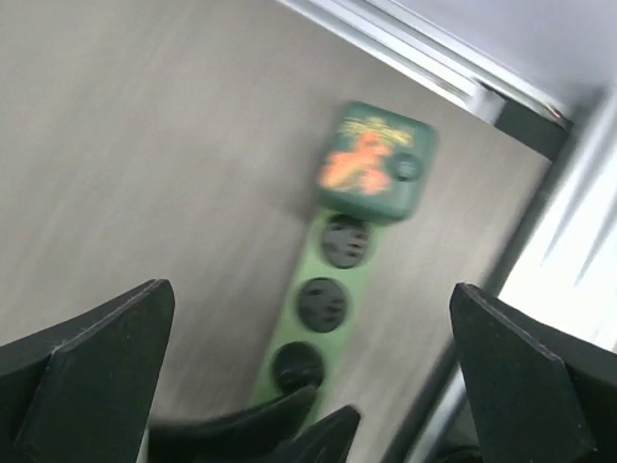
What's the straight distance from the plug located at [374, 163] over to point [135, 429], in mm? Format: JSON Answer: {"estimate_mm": 181}
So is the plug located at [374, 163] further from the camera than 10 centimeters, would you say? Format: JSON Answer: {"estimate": true}
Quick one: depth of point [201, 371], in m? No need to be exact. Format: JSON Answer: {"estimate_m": 0.34}
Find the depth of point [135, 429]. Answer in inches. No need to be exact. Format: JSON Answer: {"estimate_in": 5}
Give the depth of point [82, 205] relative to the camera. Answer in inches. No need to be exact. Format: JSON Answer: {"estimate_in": 14}
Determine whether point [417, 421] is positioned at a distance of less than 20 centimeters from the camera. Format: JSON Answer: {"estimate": false}
